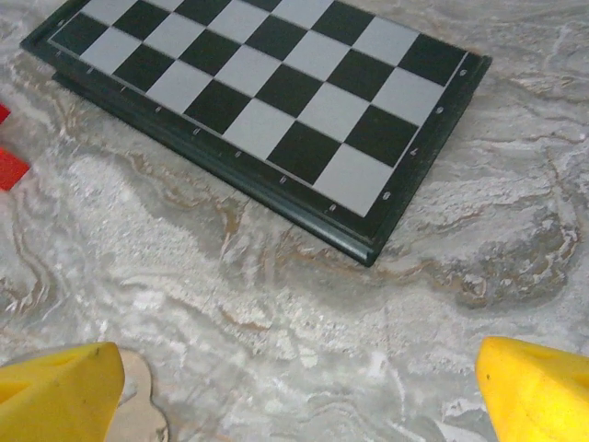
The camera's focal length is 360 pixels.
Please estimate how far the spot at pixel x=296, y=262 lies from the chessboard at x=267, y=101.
About 4.9 in.
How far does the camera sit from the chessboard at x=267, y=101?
10.7 in or so.
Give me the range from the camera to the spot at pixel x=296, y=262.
Depth: 10.6 in.
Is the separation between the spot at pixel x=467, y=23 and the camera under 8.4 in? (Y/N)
N.
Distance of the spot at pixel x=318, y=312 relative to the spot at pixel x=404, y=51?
Close to 8.3 in.
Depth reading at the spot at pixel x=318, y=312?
10.0 in or so.
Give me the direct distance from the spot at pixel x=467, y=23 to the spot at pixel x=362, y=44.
roughly 5.1 in
